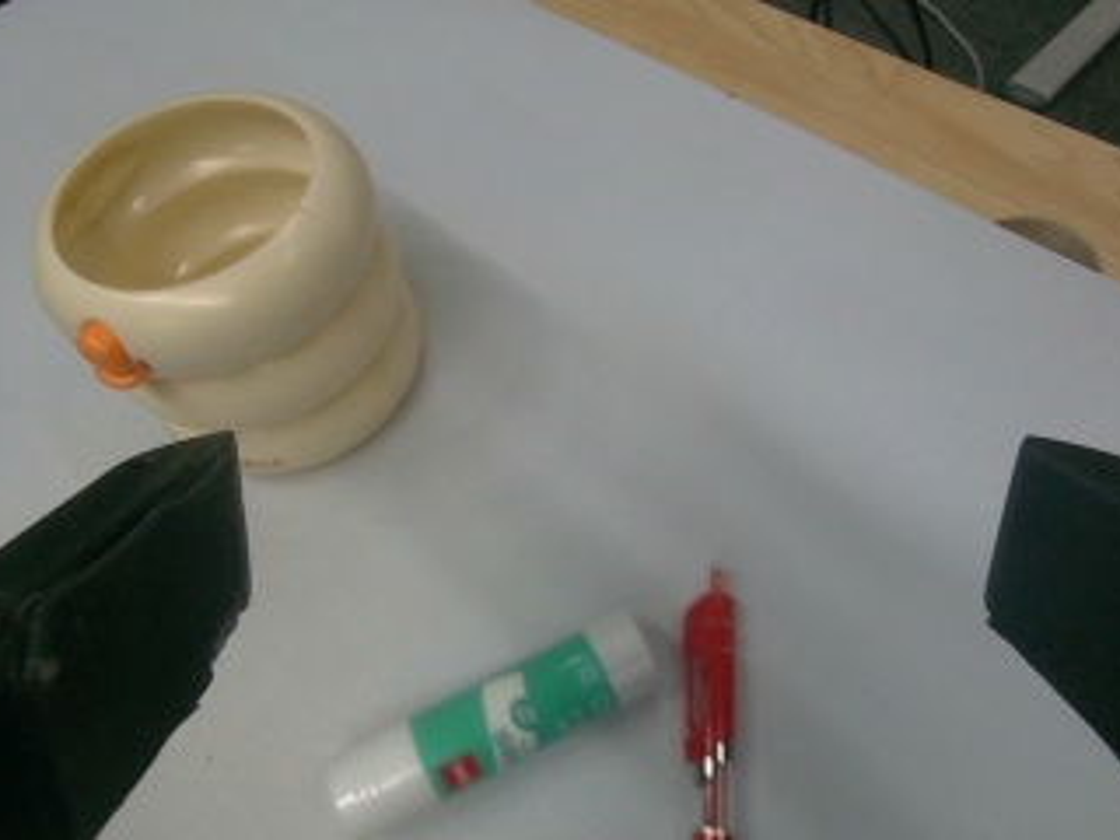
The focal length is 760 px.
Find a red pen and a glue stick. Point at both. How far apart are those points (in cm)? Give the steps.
Red pen: pixel (712, 610), depth ≈ 23.7 cm
Glue stick: pixel (463, 740), depth ≈ 20.9 cm
Difference in the image plane ≈ 8.0 cm
Depth difference = 23.7 - 20.9 = 2.8 cm
Straight-line distance = sqrt(difference in the image plane^2 + depth difference^2) = sqrt(8.0^2 + 2.8^2) = 8.5 cm
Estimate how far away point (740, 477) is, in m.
0.27
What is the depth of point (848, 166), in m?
0.33
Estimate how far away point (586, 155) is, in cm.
35.0
